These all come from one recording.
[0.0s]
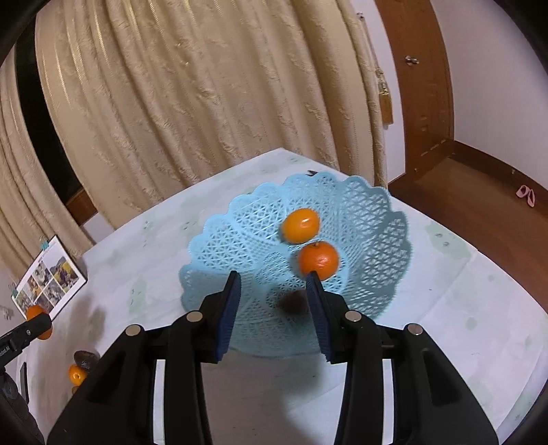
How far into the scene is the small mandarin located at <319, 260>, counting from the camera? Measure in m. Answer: 0.176 metres
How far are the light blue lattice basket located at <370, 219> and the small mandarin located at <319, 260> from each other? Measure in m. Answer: 0.073 metres
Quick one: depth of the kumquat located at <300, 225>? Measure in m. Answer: 0.225 metres
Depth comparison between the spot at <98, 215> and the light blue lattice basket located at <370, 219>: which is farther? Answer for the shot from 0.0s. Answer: the spot at <98, 215>
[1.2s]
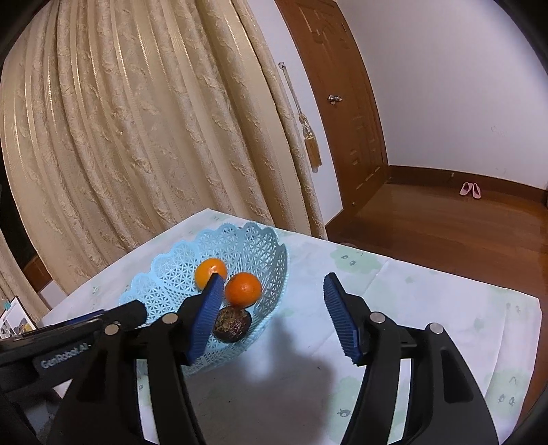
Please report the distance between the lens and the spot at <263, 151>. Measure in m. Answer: 0.845 metres
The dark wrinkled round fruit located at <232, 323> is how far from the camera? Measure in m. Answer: 0.171 metres
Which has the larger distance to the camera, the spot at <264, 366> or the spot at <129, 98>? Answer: the spot at <129, 98>
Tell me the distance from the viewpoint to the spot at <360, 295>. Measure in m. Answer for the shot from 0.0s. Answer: 0.153 metres
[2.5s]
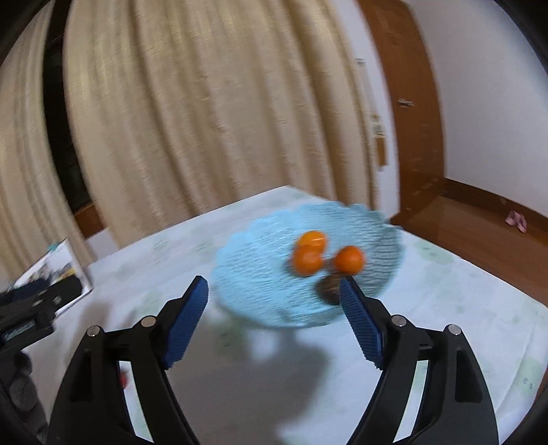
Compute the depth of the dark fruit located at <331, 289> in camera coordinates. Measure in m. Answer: 0.199 metres
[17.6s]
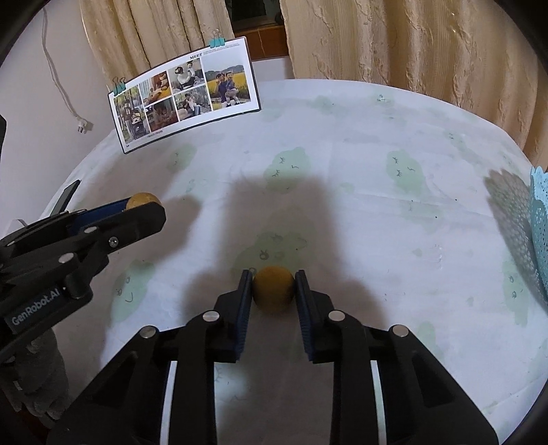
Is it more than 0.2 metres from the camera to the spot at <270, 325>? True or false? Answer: false
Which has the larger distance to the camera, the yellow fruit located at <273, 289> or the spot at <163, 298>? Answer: the spot at <163, 298>
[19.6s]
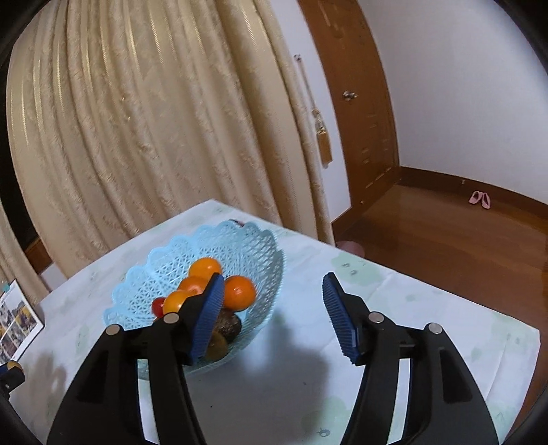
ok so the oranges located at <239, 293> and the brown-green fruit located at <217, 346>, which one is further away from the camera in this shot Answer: the oranges
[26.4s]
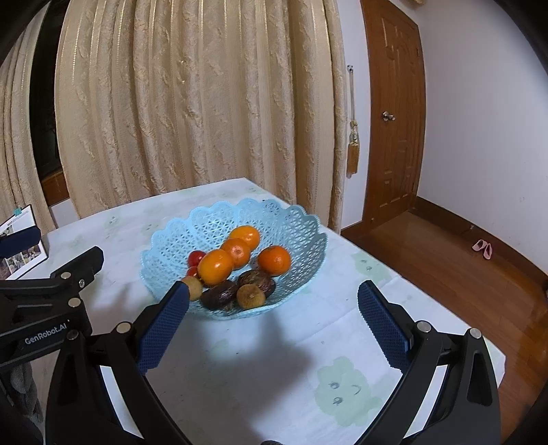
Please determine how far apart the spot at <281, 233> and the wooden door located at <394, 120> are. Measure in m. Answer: 1.582 metres
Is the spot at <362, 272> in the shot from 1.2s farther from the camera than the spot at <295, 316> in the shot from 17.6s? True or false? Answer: true
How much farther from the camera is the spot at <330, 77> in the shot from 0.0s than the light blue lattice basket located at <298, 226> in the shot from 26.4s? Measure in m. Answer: 0.362 metres
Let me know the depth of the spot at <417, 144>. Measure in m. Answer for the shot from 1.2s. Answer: 1.636 metres
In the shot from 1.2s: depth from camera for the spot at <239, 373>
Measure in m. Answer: 0.145 metres
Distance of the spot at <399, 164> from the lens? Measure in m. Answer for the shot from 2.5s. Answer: 1.245 metres
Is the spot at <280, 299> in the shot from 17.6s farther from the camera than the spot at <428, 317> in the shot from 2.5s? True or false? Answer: false
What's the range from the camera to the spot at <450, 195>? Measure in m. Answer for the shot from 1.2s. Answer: 1.441 metres
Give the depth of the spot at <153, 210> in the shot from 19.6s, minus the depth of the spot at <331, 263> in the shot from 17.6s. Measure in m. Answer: 0.555 metres
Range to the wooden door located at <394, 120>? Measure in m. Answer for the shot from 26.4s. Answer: 1.278 metres
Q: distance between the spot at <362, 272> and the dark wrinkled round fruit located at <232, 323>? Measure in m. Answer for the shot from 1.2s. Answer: 0.140 metres
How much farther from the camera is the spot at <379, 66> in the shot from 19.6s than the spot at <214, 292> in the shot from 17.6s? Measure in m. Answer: 1.278 metres
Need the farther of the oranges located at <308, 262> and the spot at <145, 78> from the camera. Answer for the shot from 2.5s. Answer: the spot at <145, 78>
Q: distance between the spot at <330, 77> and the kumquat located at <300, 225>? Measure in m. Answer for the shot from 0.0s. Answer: 0.726 metres
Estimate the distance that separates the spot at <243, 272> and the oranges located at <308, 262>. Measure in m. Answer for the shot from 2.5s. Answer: 0.084 metres
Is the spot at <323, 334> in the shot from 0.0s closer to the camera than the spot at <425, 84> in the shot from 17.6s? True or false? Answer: true
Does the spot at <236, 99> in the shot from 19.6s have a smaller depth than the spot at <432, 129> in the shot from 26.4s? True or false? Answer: true
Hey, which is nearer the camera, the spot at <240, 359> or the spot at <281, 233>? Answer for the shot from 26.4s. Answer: the spot at <240, 359>
